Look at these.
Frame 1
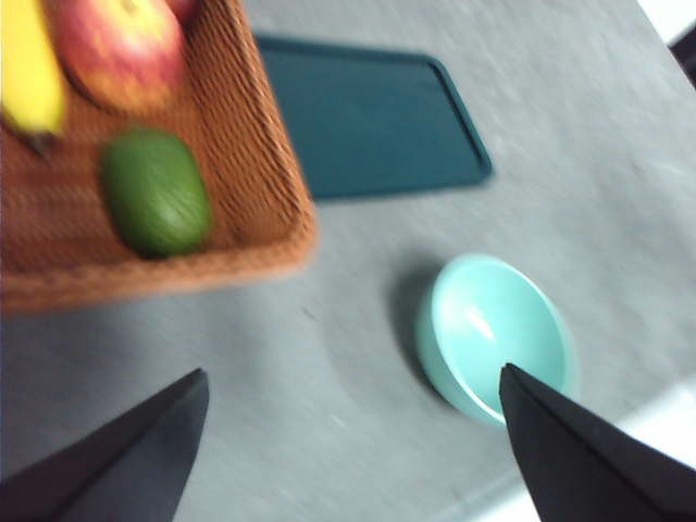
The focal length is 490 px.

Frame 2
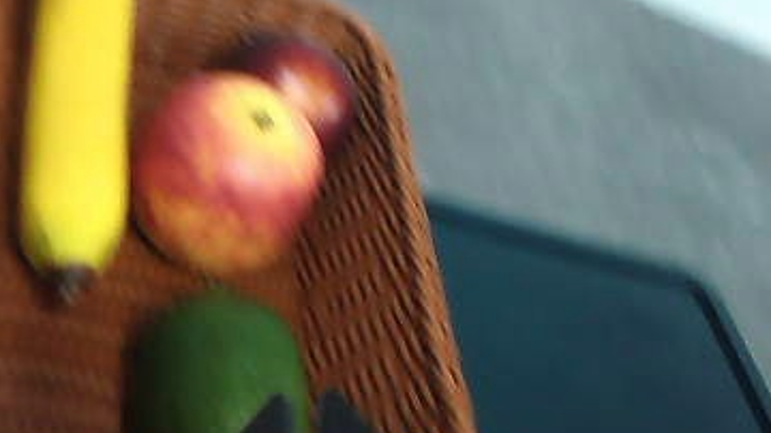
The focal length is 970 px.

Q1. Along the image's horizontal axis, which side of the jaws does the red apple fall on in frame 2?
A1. left

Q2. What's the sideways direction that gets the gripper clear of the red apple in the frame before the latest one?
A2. right

